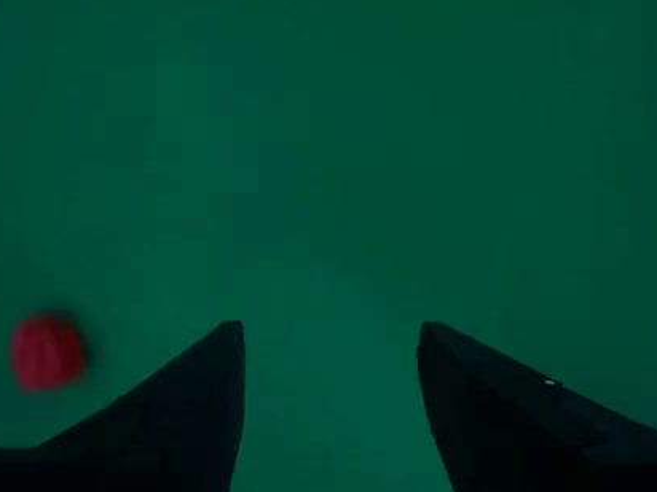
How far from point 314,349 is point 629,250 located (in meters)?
0.15

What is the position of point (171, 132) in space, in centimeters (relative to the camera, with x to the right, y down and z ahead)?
(-7.4, -5.3, 23.9)

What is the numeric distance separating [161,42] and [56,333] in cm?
14.3

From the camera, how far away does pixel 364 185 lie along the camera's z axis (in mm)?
240

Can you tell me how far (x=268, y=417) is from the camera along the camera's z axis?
0.26 m

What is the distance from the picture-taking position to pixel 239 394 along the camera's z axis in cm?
9.3

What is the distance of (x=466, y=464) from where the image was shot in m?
0.09

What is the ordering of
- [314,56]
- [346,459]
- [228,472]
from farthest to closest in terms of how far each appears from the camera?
1. [346,459]
2. [314,56]
3. [228,472]

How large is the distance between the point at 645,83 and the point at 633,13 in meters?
0.03

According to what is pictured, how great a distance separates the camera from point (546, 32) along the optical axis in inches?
9.09

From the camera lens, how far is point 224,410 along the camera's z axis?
3.19 inches

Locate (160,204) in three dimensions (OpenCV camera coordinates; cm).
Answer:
(-8.1, -2.0, 24.3)

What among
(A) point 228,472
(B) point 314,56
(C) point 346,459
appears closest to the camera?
(A) point 228,472

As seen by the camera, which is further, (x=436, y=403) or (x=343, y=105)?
(x=343, y=105)

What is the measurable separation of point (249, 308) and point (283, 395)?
47mm

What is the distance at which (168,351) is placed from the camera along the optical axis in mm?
252

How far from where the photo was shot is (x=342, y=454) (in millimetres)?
257

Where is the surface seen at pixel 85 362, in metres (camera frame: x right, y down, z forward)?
(-0.124, 0.059, 0.253)

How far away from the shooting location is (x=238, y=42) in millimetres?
233

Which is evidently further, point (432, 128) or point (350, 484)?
point (350, 484)

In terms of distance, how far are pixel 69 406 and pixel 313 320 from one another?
136 millimetres

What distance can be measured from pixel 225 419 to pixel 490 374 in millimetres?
42

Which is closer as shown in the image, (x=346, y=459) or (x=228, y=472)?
(x=228, y=472)
